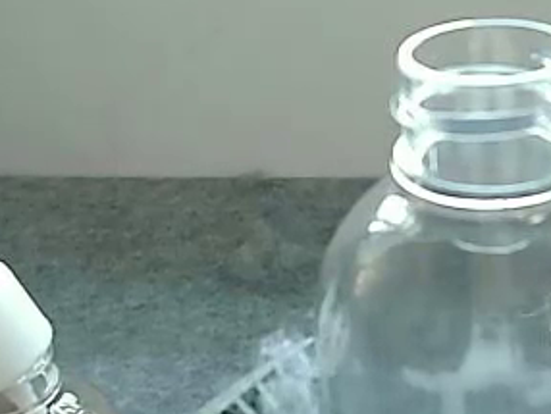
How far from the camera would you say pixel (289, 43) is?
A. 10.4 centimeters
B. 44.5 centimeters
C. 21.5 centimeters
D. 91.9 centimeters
B
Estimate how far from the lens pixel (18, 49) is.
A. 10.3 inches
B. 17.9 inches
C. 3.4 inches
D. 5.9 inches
B
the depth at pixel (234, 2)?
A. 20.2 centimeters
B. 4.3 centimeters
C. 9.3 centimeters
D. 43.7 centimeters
D
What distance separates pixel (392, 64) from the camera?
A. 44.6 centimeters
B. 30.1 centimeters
A
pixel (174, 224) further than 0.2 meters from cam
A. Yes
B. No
A
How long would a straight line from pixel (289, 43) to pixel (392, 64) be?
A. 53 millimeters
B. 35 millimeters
A
